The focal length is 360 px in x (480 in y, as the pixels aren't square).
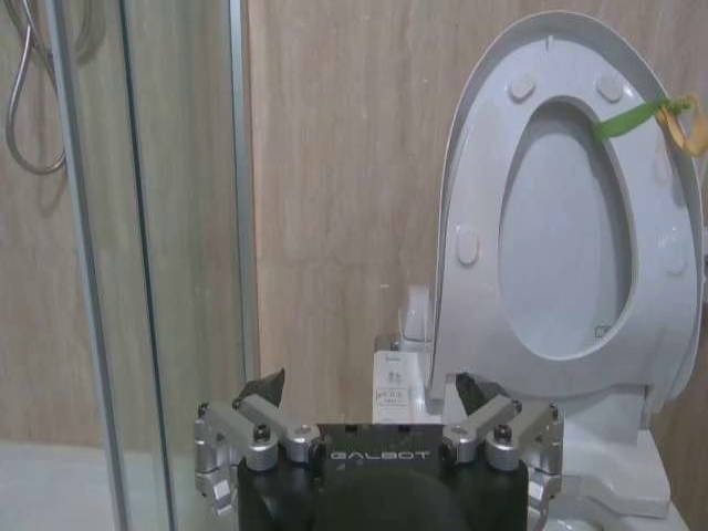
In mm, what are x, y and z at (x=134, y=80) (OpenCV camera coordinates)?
(-294, -186, 474)

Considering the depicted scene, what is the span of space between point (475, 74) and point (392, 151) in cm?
29.4

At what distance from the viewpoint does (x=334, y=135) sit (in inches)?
33.77

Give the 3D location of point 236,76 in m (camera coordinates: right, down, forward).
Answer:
(-0.267, -0.317, 0.795)

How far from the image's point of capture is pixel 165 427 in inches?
19.48

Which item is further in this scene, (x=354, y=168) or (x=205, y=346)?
(x=354, y=168)

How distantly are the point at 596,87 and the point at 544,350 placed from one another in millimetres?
324

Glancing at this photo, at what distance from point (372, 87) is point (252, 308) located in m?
0.493

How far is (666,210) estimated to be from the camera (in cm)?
52.4

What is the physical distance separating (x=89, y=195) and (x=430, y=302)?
53.6 centimetres

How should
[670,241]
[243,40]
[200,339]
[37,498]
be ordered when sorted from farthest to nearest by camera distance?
[37,498] > [243,40] > [200,339] > [670,241]

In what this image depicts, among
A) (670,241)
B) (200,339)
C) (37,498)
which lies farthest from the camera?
(37,498)

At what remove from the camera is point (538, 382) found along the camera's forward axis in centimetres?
54.9

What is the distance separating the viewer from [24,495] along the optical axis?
0.937m

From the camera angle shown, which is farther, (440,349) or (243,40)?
(243,40)

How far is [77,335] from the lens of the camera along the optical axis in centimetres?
96.0

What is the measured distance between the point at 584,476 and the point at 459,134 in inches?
17.74

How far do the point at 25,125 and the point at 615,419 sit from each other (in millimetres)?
1333

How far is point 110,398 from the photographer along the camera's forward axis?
1.352ft

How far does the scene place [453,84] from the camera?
82.6cm

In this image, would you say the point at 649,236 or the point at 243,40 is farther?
the point at 243,40

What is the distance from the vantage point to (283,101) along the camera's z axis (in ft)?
2.799

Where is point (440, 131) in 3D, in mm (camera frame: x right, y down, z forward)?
(197, -240, 843)
